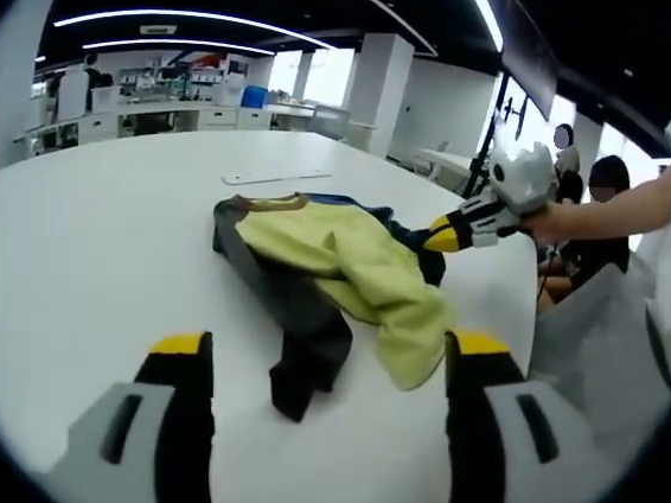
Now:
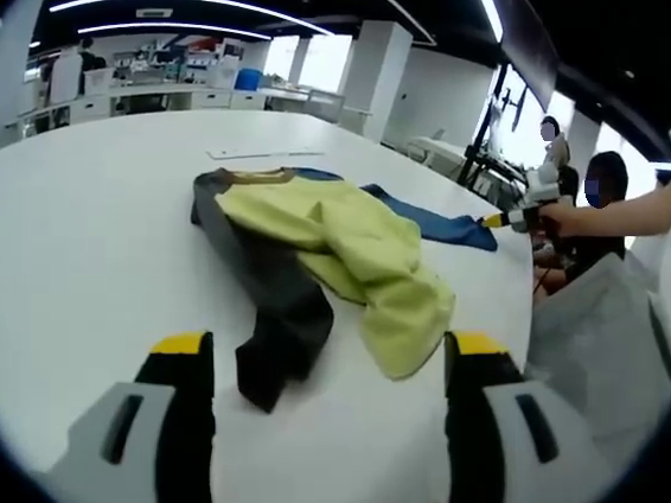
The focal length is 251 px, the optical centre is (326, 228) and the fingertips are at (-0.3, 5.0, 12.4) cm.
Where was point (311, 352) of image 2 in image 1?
[333, 370]
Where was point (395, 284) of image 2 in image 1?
[404, 306]
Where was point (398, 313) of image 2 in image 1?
[408, 332]
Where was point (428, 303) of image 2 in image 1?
[435, 321]
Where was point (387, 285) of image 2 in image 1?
[397, 308]
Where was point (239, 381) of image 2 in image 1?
[273, 397]
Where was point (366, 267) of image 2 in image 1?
[378, 291]
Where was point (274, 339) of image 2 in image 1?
[301, 361]
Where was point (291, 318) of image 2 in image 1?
[314, 340]
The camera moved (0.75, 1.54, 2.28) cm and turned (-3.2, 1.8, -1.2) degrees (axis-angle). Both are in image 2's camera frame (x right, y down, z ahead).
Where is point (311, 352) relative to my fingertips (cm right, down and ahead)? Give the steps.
In image 1: (333, 370)
Lens distortion: too large to triangulate
Depth: about 13.8 cm
Right of the camera: about -0.9 cm
Down from the camera: about 7.5 cm
From the fingertips = (right, down, depth) - fingertips = (-0.9, 7.5, 13.8) - (-0.3, 5.0, 12.4) = (-0.6, 2.5, 1.4) cm
Between the fingers? no
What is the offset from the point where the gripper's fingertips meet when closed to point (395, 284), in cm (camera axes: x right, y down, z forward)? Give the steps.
In image 1: (404, 306)
Lens distortion: small
With the camera's turn undone = (404, 306) rotated by (3.2, -1.8, 1.2) degrees = (393, 292)
Disparity in y = 292 - 284 = 8 px, too small to triangulate
Depth: about 18.9 cm
Right of the camera: about 5.5 cm
Down from the camera: about 4.3 cm
From the fingertips = (right, down, depth) - fingertips = (5.5, 4.3, 18.9) - (-0.3, 5.0, 12.4) = (5.8, -0.7, 6.5) cm
Between the fingers? no
